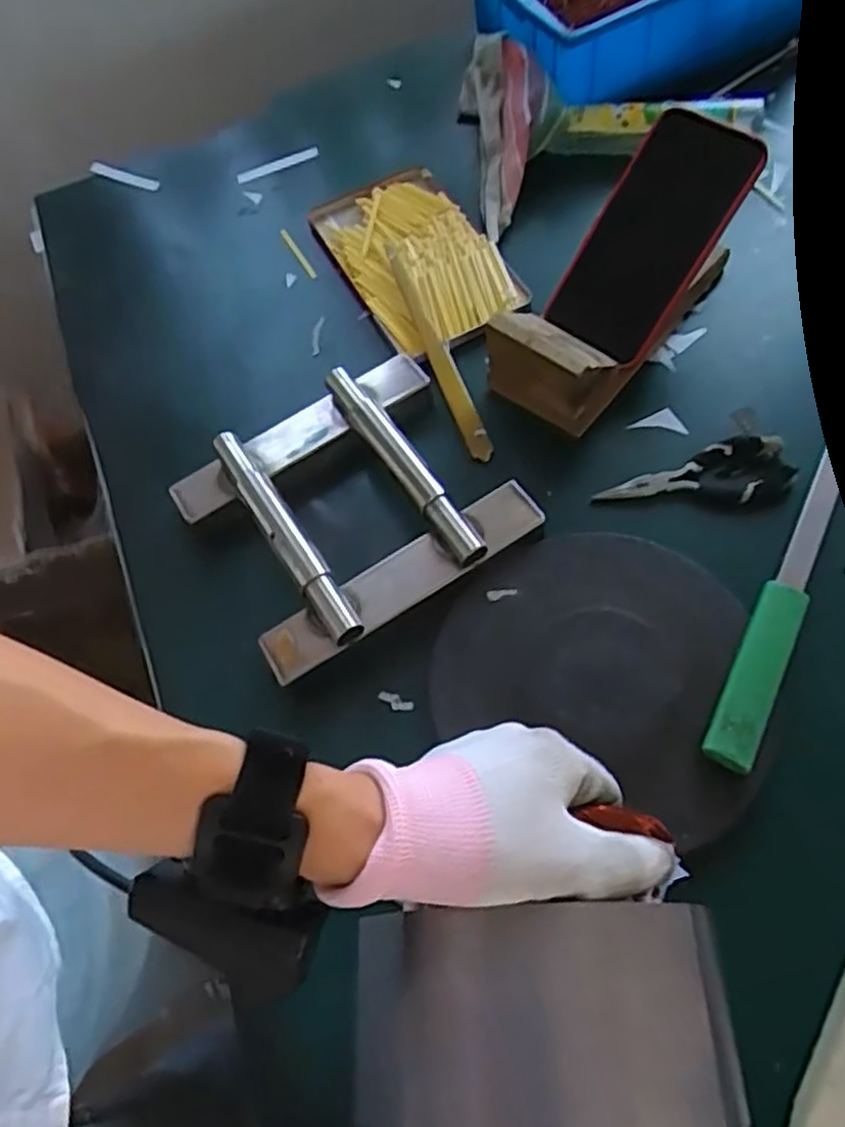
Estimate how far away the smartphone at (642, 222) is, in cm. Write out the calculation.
Edge pixels: (724, 124), (586, 345)
Actual size across the line of sight ≈ 18.0 cm
Apparent size = √((724 - 586)² + (345 - 124)²) = 261 px
Focal length ≈ 760 px
Depth = focal length · actual size / apparent size = 760 · 18.0 / 261 = 52.4 cm
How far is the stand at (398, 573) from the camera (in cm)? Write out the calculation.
Edge pixels: (258, 646), (518, 483)
Actual size across the line of sight ≈ 20.5 cm
Apparent size = √((518 - 258)² + (646 - 483)²) = 307 px
Depth = focal length · actual size / apparent size = 760 · 20.5 / 307 = 50.7 cm
